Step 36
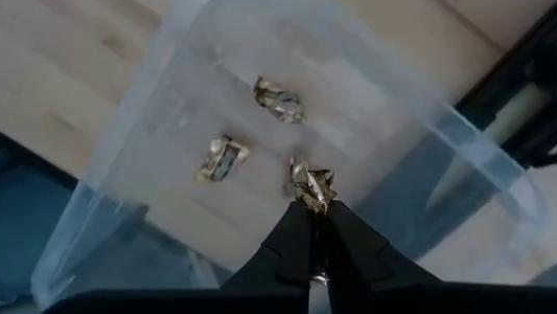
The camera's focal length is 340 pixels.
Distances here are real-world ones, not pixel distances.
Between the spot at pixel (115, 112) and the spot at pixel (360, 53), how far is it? Estimated: 227 millimetres.
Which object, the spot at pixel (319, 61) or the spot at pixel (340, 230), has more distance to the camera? The spot at pixel (319, 61) is further away.
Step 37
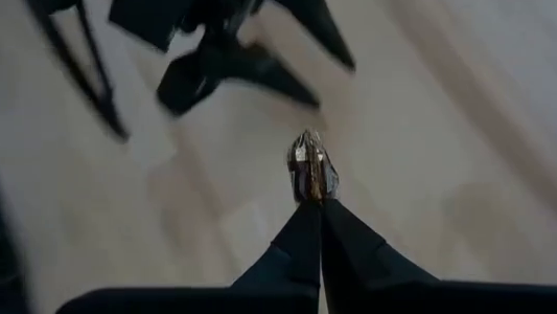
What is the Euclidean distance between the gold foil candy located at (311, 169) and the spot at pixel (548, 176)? Somewhere around 275 millimetres.
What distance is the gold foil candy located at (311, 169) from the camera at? Roughly 116 millimetres from the viewpoint.
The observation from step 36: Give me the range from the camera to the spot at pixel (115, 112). The depth is 318 millimetres.
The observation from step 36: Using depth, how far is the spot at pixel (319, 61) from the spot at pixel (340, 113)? Approximately 48 millimetres.
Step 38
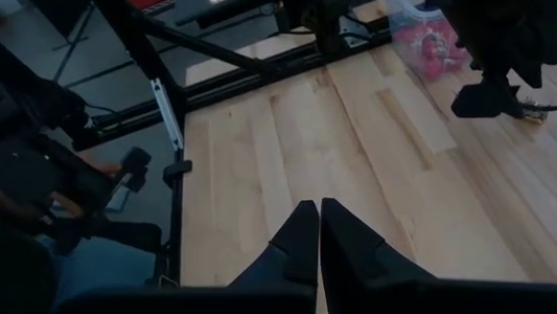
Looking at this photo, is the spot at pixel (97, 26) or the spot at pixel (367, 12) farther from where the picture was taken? The spot at pixel (97, 26) is the more distant one.
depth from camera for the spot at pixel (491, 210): 447 millimetres.
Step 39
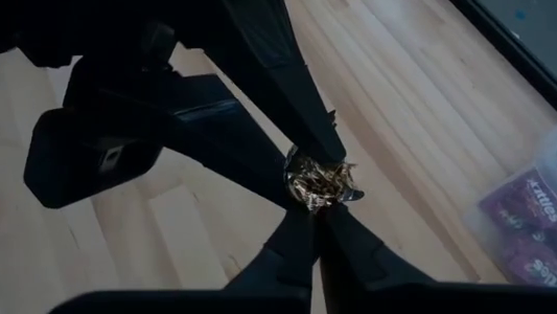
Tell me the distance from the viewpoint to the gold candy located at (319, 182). Roughly 106 millimetres from the viewpoint.
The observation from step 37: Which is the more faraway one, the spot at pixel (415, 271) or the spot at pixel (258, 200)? The spot at pixel (258, 200), by depth.
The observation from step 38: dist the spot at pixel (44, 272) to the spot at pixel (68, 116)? The distance is about 350 millimetres.
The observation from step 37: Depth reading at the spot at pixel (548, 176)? Maybe 285 millimetres.
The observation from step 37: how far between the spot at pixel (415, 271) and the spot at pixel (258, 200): I'd say 260 millimetres.
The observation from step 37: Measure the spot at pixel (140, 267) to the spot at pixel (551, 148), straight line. Estimated: 383 millimetres.
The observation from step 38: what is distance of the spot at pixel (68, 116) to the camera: Depth: 744 millimetres.
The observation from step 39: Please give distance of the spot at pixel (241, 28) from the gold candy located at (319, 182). I get 51 millimetres.
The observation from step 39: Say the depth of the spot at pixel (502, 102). Somewhere near 452 millimetres.
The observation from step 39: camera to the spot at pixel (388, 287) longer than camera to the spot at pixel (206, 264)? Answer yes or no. no
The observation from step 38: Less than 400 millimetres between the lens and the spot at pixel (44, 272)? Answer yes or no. no
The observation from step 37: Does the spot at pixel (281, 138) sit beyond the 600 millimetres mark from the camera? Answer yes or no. no
